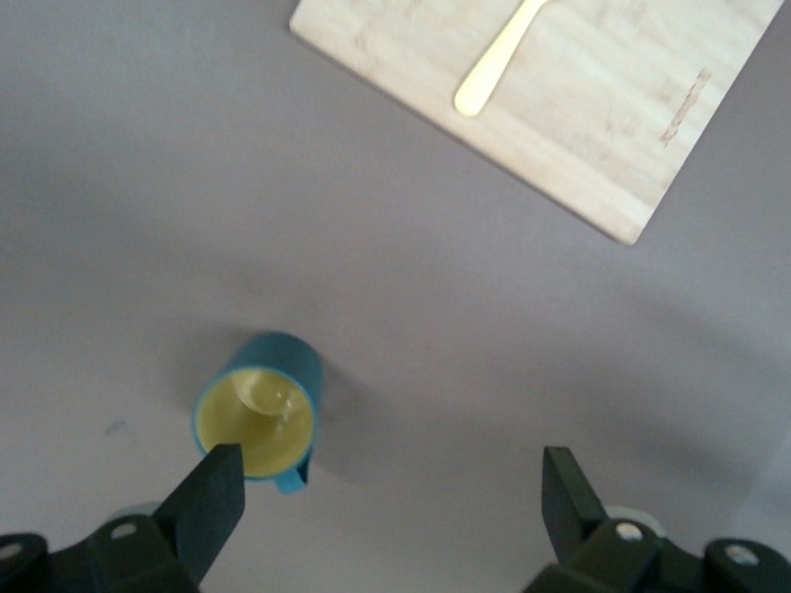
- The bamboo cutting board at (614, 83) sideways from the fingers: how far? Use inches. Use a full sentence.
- The off-center distance of the bamboo cutting board at (614, 83) from the gripper centerline is 6.5 inches right.
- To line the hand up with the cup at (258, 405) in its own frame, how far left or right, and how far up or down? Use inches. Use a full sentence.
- The alignment correction needed for the cup at (258, 405) in the gripper's frame is 4.9 inches left and 2.3 inches down.
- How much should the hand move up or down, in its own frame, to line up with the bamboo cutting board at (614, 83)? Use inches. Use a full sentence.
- The TCP, moving up or down in the gripper's frame to center on the bamboo cutting board at (614, 83), needs to go 7.9 inches up.
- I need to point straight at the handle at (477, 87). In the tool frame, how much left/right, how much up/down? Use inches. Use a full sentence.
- To line the gripper up with the handle at (477, 87) in its own frame, it should move 2.0 inches right and 7.6 inches up.
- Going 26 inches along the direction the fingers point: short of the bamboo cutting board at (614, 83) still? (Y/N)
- N
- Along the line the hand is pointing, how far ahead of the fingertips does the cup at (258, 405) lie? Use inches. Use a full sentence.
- The axial distance from the jaws to the cup at (258, 405) is 9.5 inches.
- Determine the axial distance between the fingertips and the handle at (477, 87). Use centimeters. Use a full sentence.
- Depth-wise, along the approach, the handle at (477, 87) lies in front of the fingers by 24.6 centimeters.
